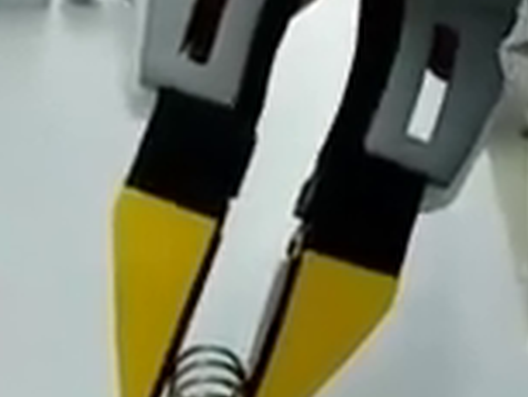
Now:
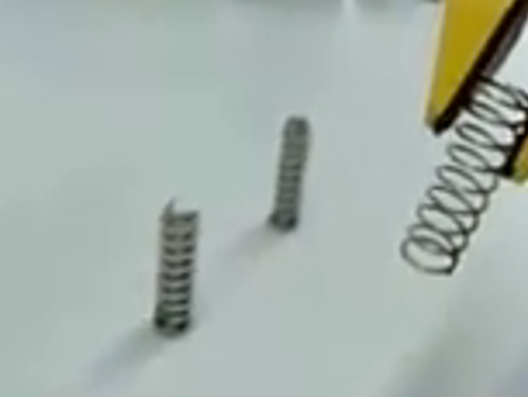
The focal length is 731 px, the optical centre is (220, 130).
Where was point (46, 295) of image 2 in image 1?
out of view
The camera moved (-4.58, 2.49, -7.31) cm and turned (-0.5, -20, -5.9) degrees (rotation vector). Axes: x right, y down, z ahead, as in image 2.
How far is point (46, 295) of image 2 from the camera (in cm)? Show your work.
Match in image 1: out of view, so can't triangulate
Estimated depth ≈ 30.2 cm
